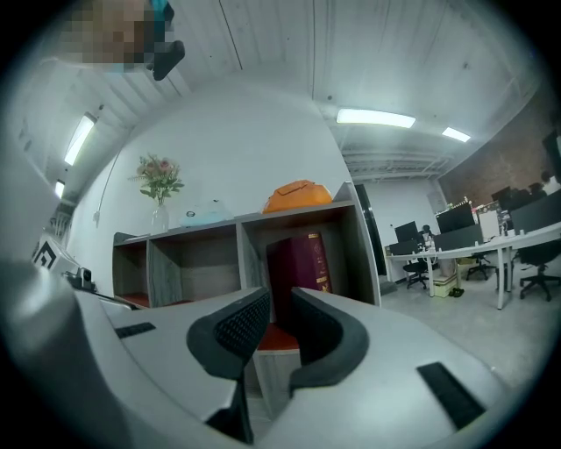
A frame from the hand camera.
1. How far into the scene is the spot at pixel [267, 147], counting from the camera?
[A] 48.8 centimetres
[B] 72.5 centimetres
A
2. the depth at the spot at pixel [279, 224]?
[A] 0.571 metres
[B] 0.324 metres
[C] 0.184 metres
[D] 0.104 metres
B
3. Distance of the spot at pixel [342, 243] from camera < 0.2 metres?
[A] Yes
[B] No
B
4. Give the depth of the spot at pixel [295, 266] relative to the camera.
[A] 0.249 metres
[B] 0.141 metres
A
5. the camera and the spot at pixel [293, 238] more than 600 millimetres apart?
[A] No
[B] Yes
A
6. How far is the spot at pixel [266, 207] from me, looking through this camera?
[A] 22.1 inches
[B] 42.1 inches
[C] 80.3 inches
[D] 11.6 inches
D
